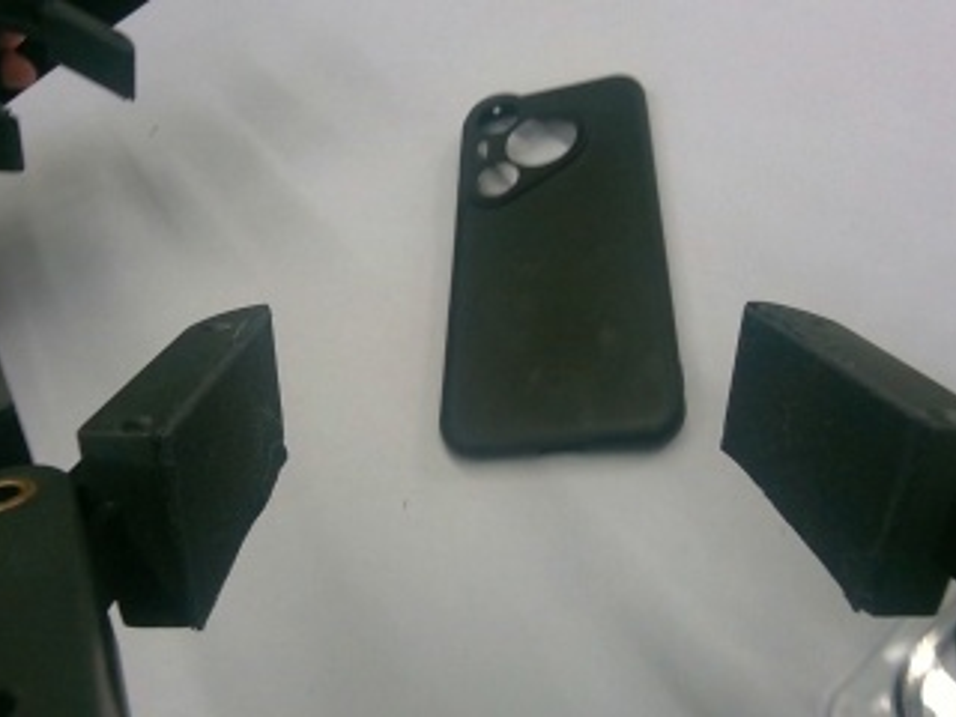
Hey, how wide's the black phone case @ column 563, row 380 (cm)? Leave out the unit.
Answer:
7.5
